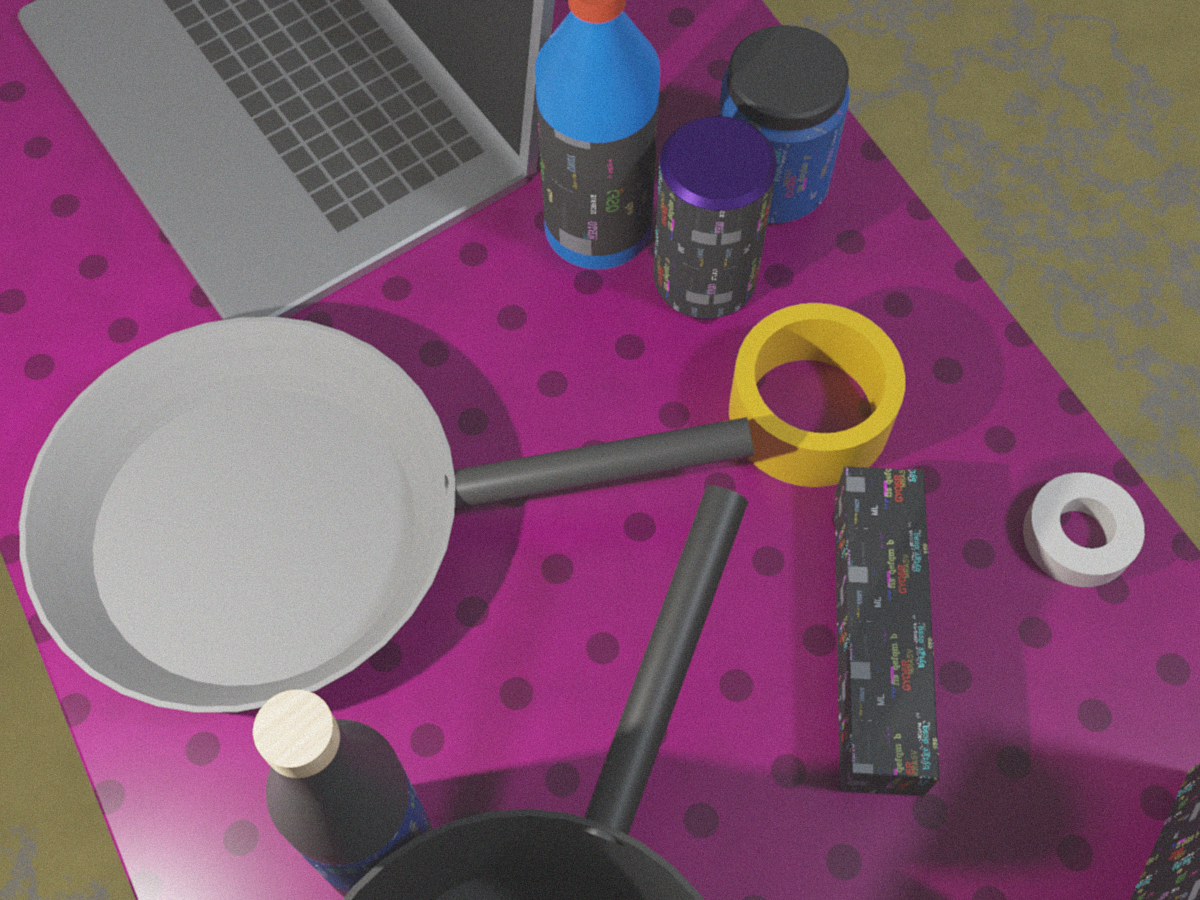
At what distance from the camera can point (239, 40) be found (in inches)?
38.71

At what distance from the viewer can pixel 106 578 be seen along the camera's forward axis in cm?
81.6

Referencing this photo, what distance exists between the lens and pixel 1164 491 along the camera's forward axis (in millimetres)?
1729

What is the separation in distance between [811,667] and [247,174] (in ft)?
1.57

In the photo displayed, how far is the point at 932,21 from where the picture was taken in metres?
2.06

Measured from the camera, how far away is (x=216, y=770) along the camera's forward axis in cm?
77.1

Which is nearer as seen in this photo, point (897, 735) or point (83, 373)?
point (897, 735)

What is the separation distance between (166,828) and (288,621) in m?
0.13

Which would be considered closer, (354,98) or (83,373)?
(83,373)

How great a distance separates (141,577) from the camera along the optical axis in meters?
0.82

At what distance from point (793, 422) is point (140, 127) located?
47.5 centimetres

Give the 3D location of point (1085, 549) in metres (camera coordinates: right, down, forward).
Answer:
(0.274, 0.056, 0.807)

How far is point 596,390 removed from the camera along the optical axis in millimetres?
875

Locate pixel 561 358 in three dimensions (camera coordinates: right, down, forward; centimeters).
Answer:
(-2.4, -5.7, 88.5)

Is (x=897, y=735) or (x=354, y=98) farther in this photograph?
(x=354, y=98)

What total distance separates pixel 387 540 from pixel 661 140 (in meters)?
0.34

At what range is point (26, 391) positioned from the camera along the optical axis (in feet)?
2.87

